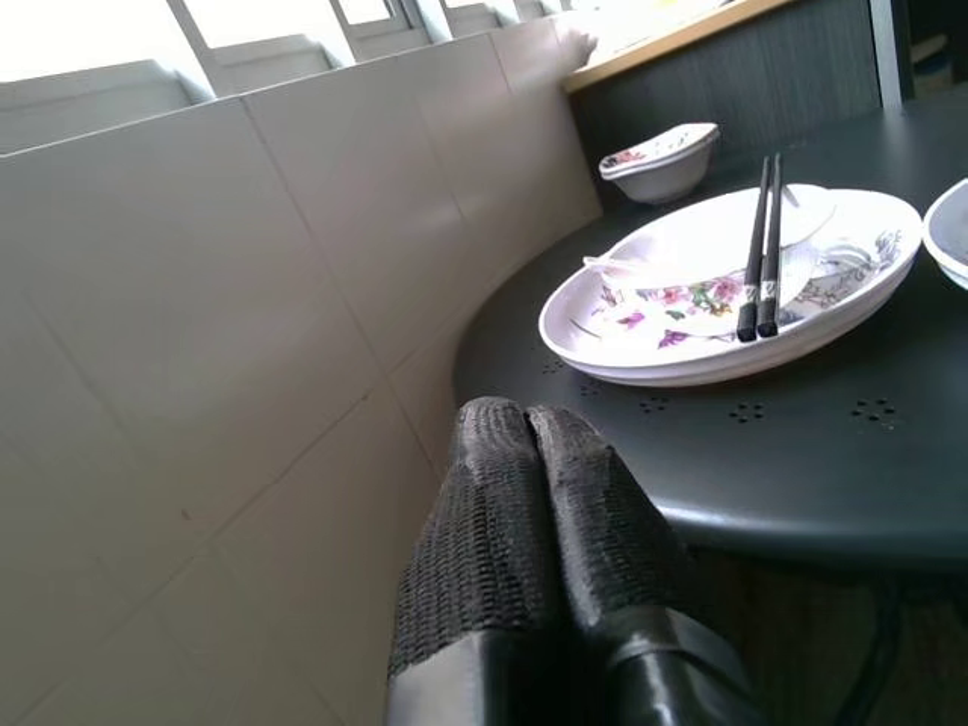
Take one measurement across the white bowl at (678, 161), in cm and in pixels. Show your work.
True size ≈ 10.3 cm
Edges: (619, 186), (711, 148)
Apparent size = √((711 - 619)² + (186 - 148)²) = 100 px
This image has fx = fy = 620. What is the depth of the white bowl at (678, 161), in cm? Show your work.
Depth = focal length · true size / apparent size = 620 · 10.3 / 100 = 63.9 cm
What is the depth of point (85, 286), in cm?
32.6
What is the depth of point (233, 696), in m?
0.365
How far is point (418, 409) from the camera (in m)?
0.526
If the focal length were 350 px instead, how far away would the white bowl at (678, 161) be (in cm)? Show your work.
Depth = focal length · true size / apparent size = 350 · 10.3 / 100 = 36.1 cm
